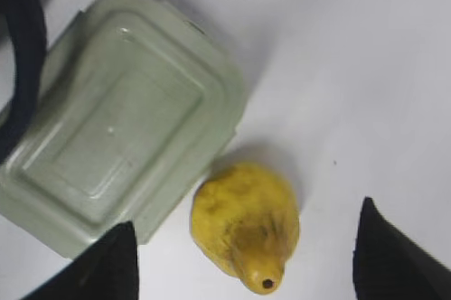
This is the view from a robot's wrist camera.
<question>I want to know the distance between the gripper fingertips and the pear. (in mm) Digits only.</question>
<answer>124</answer>
